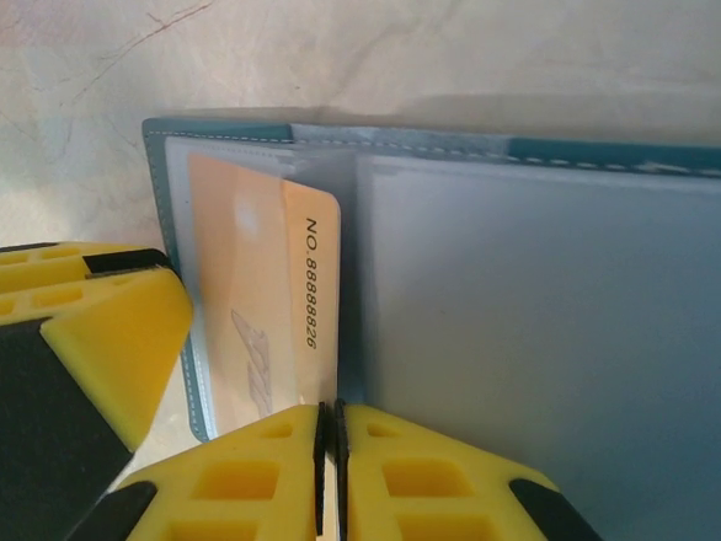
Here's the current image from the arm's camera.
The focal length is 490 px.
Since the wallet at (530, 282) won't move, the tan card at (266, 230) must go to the right in the image to meet it.
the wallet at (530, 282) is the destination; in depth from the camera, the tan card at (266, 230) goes closer
